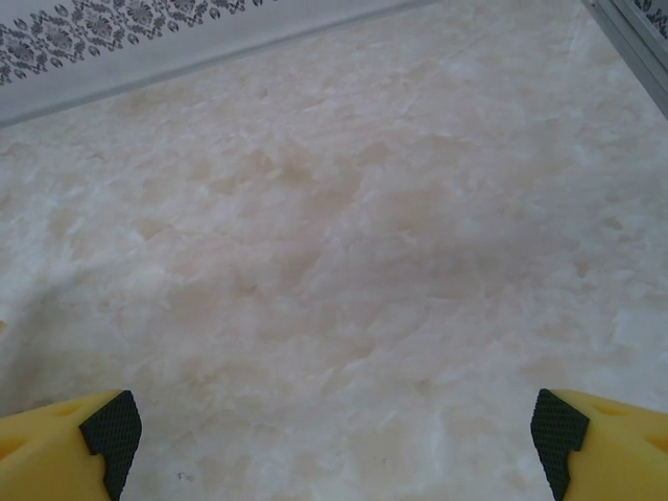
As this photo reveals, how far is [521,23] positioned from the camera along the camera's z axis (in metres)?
0.45

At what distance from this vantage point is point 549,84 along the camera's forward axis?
1.320 ft

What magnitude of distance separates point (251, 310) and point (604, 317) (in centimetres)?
27.4

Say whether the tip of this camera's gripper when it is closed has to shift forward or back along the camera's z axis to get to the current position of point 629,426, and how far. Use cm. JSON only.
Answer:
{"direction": "back", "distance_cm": 2.2}

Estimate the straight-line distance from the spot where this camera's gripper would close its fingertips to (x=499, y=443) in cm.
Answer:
22.4

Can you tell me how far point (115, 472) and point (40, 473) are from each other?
2.4 centimetres

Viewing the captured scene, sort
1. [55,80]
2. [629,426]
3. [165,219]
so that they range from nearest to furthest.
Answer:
[629,426] → [165,219] → [55,80]

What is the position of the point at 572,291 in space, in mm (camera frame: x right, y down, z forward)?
(177, 27, 303)

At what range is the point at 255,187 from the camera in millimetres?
426

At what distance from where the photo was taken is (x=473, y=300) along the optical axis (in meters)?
0.32

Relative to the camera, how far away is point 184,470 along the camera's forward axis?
306mm

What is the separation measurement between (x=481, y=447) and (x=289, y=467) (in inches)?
5.24

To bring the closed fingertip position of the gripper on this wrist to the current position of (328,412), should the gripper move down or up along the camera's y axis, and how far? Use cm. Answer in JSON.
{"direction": "down", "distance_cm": 8.1}

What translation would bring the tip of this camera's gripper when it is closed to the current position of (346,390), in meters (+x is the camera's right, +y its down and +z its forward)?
(0.008, 0.066, 0.214)

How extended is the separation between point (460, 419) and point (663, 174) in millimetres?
258

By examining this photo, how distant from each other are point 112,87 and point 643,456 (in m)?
0.69

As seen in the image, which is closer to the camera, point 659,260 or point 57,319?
point 659,260

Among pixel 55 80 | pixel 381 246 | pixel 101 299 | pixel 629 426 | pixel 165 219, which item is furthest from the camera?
pixel 55 80

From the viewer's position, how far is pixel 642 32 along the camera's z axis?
1.411ft

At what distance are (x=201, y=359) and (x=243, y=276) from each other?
0.08m

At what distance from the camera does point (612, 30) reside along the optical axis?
17.03 inches

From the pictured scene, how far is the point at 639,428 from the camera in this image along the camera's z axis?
71mm

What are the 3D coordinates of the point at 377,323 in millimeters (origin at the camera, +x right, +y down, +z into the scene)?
(34, 54, 327)

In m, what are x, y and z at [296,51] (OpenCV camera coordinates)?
(-0.047, -0.259, 0.520)

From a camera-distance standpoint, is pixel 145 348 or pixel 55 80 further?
pixel 55 80

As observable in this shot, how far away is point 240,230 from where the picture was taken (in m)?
0.40

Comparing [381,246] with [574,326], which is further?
[381,246]
